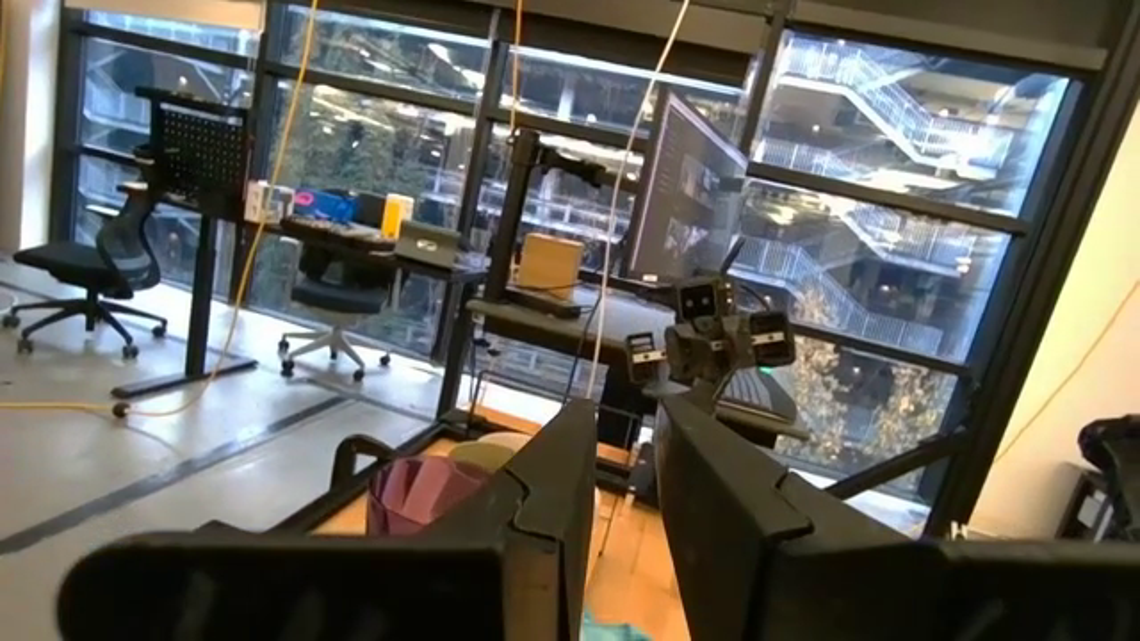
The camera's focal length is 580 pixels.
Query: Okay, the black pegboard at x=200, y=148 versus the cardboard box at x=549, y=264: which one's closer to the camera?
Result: It looks like the cardboard box is nearer.
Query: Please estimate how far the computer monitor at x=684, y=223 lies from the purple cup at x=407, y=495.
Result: Looks like 98.9 centimeters.
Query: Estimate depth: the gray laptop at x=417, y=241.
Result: Roughly 210.5 centimeters from the viewpoint.
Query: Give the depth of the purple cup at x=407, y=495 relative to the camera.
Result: 39.1 centimeters or so.
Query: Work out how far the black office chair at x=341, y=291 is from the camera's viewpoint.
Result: Around 335.7 centimeters.
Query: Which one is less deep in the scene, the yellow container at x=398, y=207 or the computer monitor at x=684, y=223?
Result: The computer monitor is the nearer one.
